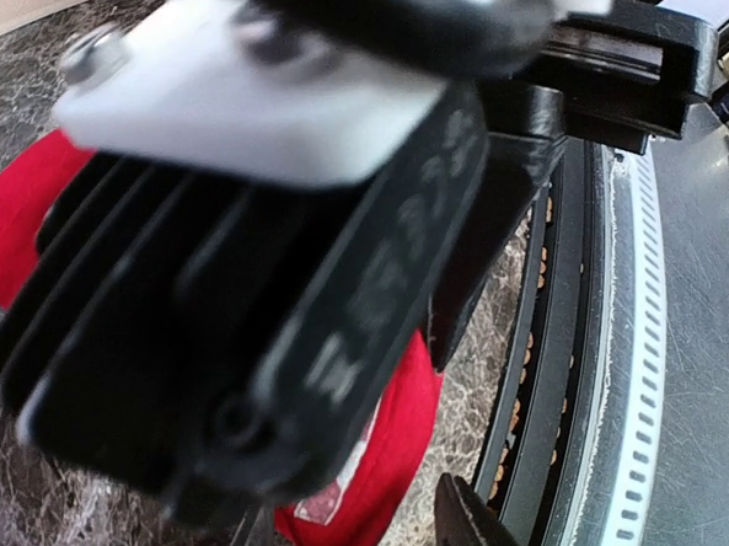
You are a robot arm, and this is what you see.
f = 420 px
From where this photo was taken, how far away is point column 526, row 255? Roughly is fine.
8 in
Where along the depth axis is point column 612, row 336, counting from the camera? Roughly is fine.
8 in
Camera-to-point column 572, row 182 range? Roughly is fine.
9 in
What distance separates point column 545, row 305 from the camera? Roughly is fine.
8 in
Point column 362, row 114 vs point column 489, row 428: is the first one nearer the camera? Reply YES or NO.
YES
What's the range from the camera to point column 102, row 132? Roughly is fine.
1 in
